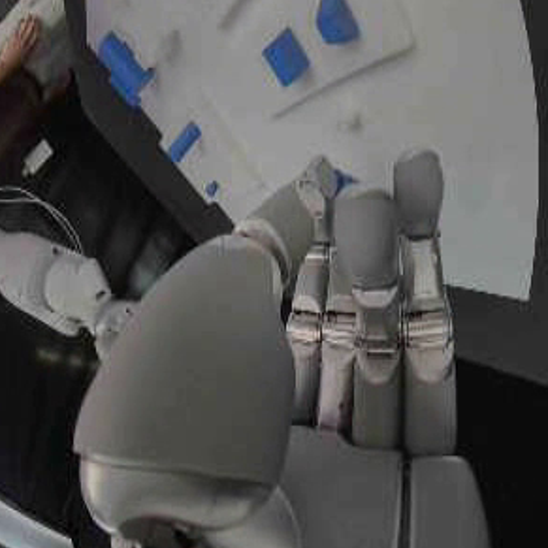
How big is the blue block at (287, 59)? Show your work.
Physical size ≈ 2.0 cm
Opposite edges: (275, 39), (298, 76)
Size in pixels = √((298 - 275)² + (76 - 39)²) = 44 px
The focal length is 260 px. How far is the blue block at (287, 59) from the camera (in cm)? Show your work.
Distance from the camera = focal length · physical size / size in pixels = 260 · 2.0 / 44 = 11.8 cm
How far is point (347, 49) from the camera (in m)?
0.108
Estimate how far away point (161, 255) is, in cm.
104.3
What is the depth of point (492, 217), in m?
0.123
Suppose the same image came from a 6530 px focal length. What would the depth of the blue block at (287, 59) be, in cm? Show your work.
Distance from the camera = focal length · physical size / size in pixels = 6530 · 2.0 / 44 = 296.8 cm
